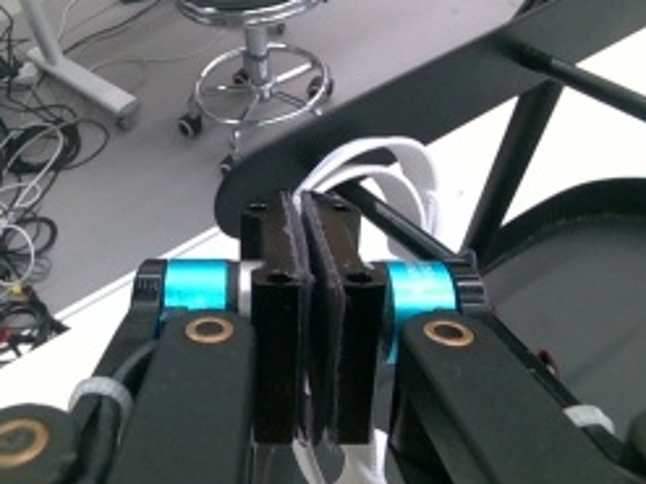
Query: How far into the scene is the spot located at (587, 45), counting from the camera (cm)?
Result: 16.2
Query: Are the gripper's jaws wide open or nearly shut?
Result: The gripper's jaws are nearly shut.
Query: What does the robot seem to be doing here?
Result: Gripping a white strap or band
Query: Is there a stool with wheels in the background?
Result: Yes, a stool with a chrome base and wheels stands on the floor.
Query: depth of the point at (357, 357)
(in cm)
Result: 8.3
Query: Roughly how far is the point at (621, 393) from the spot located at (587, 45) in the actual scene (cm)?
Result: 18.8
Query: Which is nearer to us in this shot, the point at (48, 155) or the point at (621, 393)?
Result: point at (621, 393)
